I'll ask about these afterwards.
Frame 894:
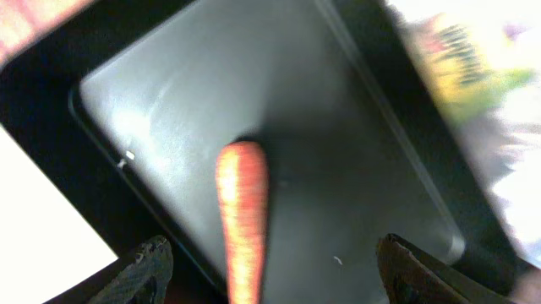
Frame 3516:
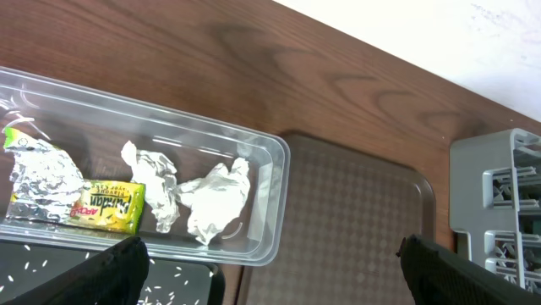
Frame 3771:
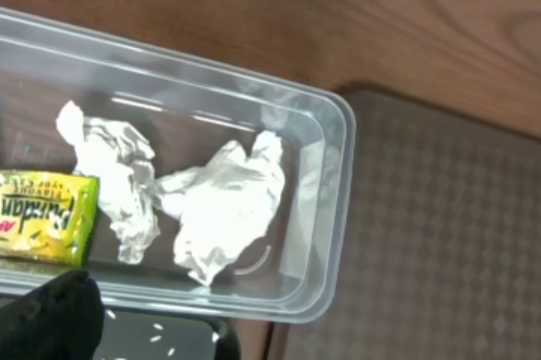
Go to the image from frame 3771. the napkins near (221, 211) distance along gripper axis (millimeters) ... 192
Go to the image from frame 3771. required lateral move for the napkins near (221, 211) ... left
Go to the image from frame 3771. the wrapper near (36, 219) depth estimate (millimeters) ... 305
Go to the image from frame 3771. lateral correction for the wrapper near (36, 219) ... left
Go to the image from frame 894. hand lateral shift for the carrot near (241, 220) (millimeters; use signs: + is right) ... -18
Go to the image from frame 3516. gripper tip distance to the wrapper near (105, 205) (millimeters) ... 280
